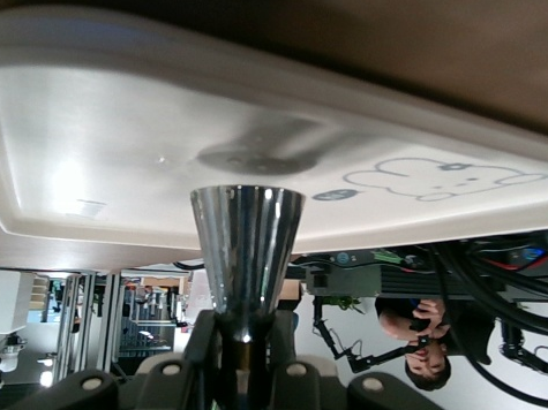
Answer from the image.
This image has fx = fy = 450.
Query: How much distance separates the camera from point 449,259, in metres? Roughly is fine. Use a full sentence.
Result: The camera is separated from point 449,259 by 0.30 m.
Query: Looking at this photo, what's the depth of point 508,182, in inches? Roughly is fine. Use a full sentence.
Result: Along the camera's viewing axis, point 508,182 is 7 in out.
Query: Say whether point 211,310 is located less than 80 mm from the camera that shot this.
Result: No
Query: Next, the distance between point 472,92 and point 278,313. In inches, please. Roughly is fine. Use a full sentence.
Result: distance from point 472,92 to point 278,313 is roughly 4 in
